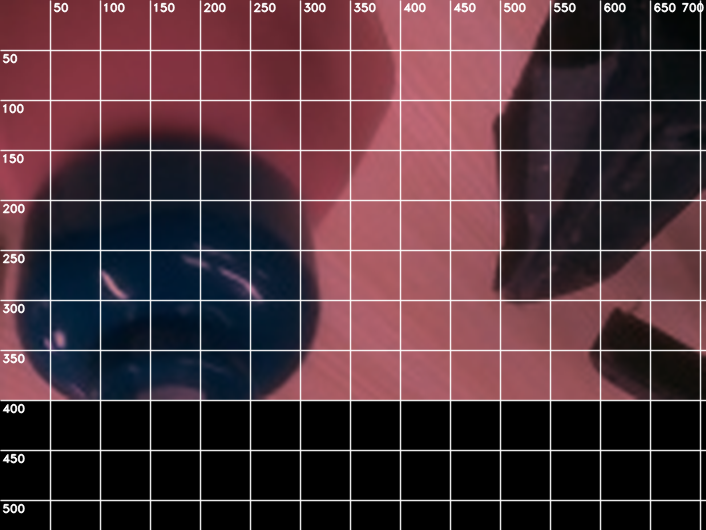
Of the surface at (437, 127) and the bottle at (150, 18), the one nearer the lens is the bottle at (150, 18).
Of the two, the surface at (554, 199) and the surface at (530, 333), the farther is the surface at (530, 333).
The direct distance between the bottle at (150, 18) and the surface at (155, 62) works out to 0.6 cm.
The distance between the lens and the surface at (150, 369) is 9.6 cm.
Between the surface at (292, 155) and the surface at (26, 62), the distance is 3.7 cm.
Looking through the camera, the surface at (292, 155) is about 11.9 cm away.
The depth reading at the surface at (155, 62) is 11.2 cm.
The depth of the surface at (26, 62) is 11.4 cm.
